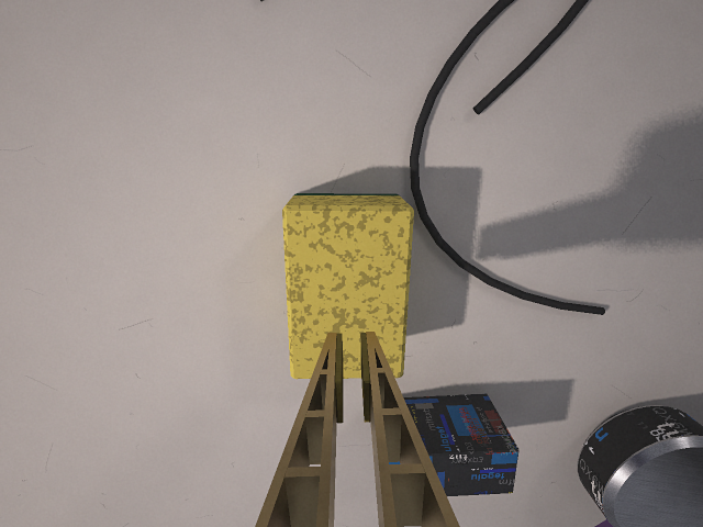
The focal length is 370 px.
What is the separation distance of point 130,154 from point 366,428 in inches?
8.41

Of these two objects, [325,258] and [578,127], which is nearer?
[325,258]

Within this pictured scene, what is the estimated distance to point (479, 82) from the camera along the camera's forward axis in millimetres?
182

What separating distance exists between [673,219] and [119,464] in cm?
37.6

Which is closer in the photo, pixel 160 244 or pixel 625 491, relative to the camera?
pixel 160 244

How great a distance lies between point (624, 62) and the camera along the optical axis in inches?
7.13

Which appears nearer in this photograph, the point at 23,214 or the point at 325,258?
the point at 325,258

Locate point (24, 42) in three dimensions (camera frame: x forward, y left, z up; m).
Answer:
(0.171, 0.150, 0.102)

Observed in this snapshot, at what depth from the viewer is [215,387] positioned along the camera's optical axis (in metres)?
0.233

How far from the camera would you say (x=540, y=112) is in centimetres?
18.7

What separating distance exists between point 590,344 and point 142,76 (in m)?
0.290

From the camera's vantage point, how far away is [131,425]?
240 mm

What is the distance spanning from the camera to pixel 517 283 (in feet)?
0.712

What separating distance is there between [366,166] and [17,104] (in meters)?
0.171

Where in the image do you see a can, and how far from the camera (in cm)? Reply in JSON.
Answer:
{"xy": [646, 468], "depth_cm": 21.9}

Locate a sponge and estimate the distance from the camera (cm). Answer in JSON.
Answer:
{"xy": [346, 276], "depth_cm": 17.0}

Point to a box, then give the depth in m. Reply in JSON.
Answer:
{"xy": [466, 444], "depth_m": 0.202}

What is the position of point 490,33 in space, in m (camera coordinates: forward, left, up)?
(0.175, -0.066, 0.109)

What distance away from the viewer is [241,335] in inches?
8.75

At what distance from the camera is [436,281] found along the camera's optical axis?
215 mm
